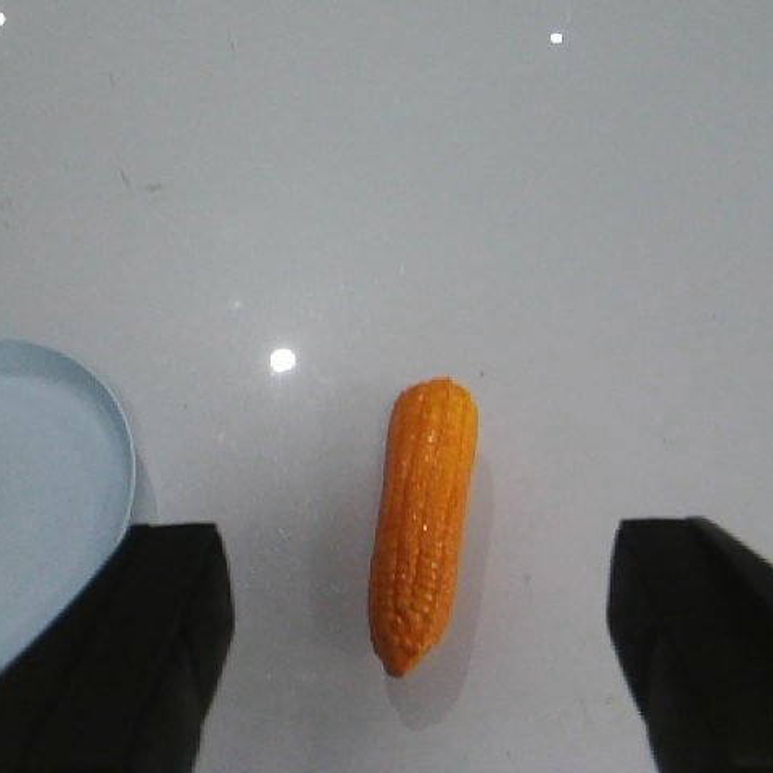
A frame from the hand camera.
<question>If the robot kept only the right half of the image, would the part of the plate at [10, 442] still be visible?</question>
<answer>No.</answer>
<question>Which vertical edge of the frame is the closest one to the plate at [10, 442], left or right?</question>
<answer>Left.</answer>
